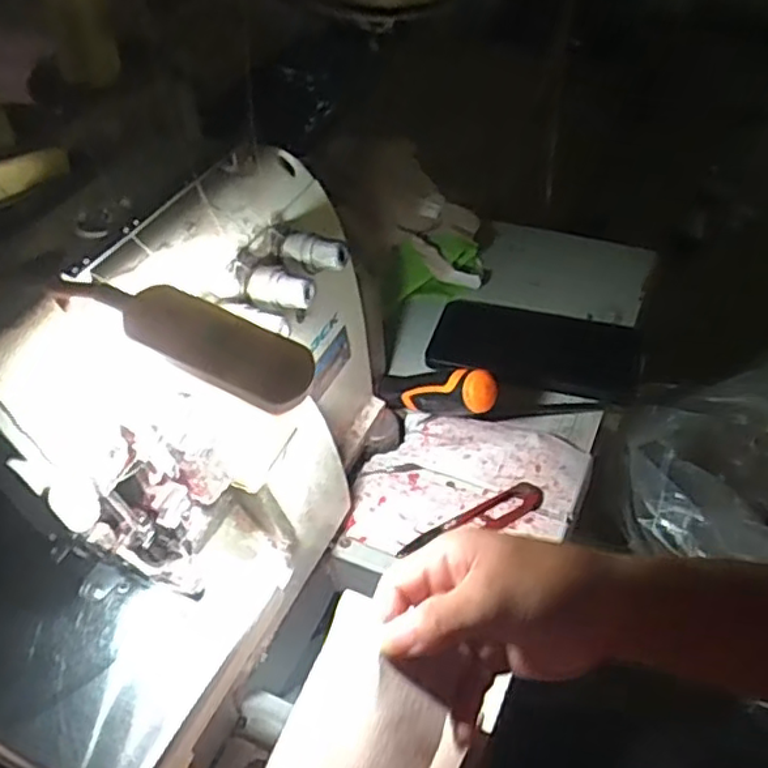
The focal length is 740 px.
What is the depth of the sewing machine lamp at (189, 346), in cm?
29.5
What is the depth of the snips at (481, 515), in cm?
48.8
